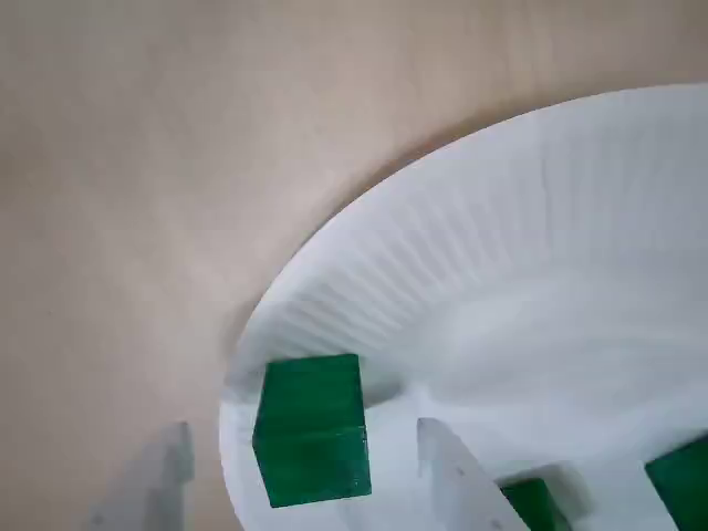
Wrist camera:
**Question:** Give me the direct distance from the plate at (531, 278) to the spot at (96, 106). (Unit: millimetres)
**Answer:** 94 mm

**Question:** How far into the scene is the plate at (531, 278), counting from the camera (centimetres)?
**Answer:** 7.6 cm

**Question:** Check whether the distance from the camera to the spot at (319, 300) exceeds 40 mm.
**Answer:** yes

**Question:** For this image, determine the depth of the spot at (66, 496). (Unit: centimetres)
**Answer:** 13.0 cm

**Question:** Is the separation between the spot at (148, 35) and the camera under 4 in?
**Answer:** yes

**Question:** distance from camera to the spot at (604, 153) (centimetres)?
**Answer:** 6.2 cm

